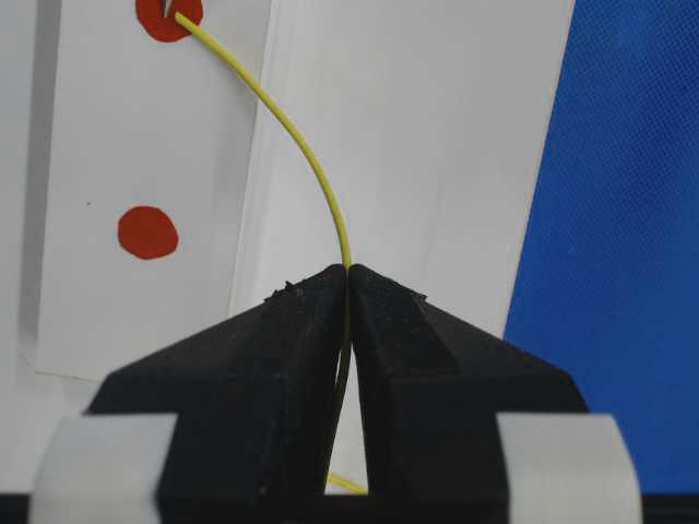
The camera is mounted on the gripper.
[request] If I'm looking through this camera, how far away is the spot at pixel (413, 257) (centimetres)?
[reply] Roughly 22.7 centimetres from the viewpoint.
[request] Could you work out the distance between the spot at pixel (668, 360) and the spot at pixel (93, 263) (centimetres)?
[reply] ~19.1 centimetres
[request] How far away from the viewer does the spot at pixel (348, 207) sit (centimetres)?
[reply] Close to 22.2 centimetres.
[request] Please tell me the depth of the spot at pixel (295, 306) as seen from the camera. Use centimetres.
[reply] 11.7 centimetres or so.
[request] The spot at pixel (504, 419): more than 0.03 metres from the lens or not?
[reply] yes
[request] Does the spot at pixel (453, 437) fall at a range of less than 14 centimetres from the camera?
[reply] yes
